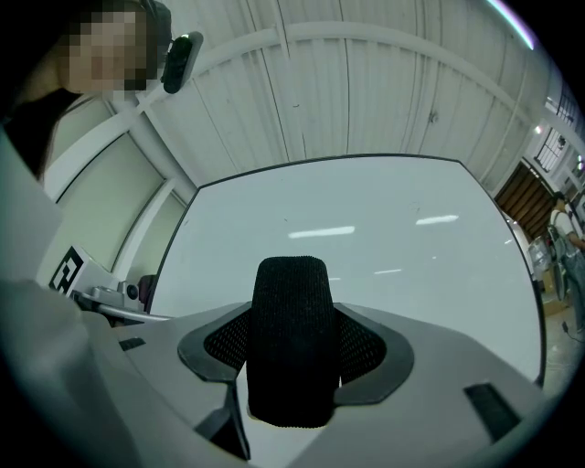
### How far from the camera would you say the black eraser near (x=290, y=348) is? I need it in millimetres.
About 74 mm.

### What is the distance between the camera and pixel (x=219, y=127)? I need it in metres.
1.127 m from the camera.

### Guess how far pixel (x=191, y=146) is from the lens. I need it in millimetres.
It's roughly 1239 mm from the lens.

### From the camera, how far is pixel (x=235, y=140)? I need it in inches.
Pixel (x=235, y=140) sits about 49.6 in away.

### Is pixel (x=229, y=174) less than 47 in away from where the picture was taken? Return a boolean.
False

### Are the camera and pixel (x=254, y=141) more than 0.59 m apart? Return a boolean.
True

